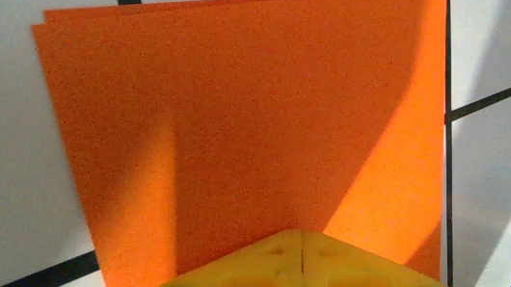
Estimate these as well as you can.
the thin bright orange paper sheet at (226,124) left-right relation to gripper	left
